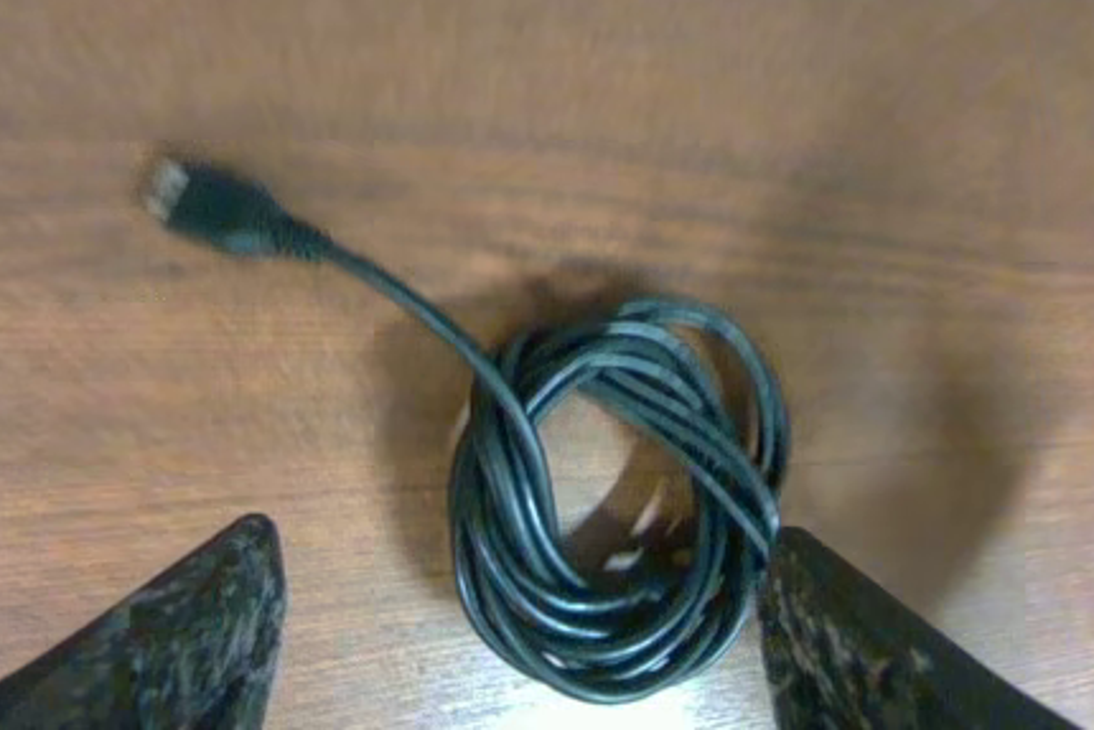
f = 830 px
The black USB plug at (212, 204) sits 220 mm from the camera.
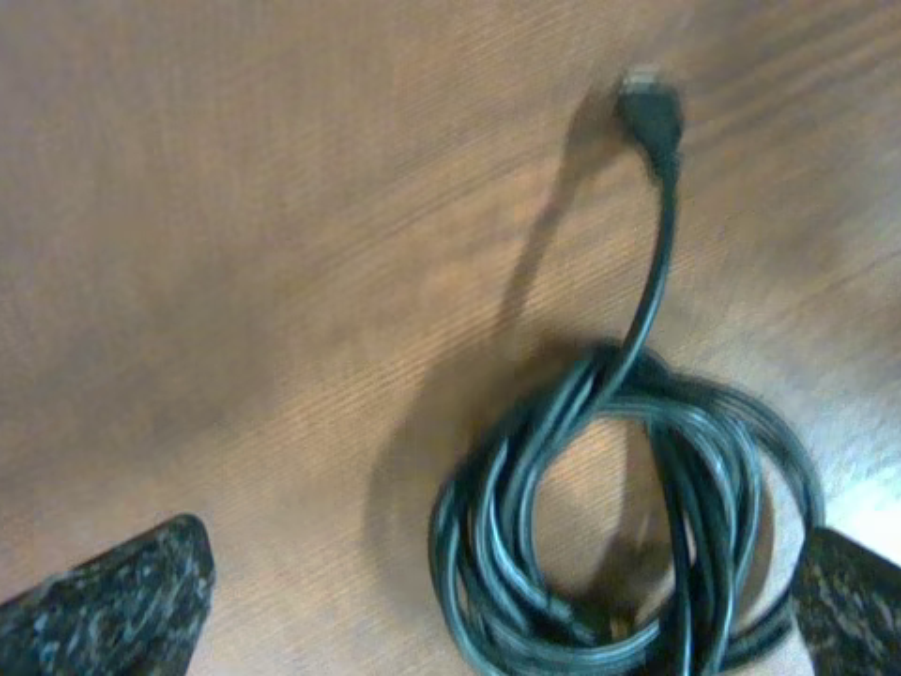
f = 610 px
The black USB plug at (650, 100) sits 226 mm from the camera.
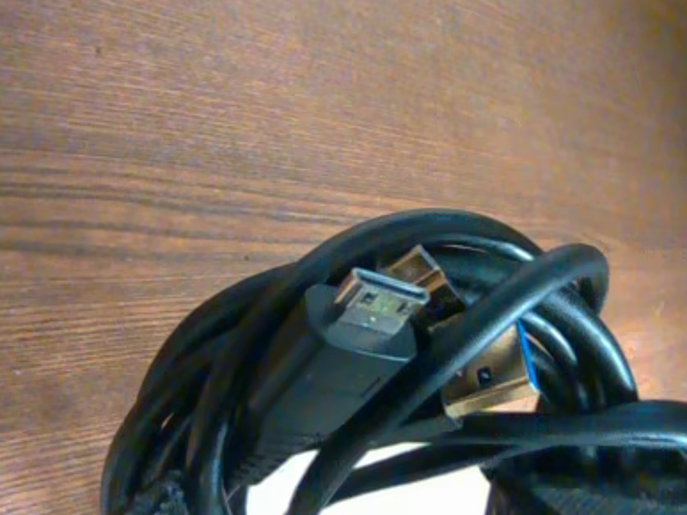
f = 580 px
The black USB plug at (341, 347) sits 75 mm from the camera.
